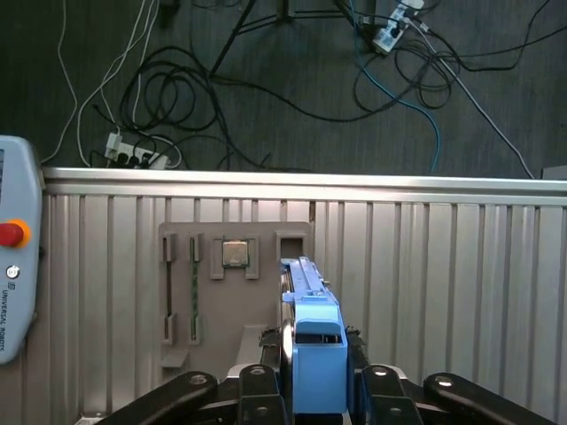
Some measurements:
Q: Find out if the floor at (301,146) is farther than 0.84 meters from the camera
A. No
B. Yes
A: B
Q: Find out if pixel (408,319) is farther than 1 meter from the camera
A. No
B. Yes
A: A
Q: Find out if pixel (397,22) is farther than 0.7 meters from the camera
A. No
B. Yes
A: B
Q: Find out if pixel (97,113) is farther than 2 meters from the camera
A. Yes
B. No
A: B
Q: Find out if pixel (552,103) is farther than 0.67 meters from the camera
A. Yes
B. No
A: A
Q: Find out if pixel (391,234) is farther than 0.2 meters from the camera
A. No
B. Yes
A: B
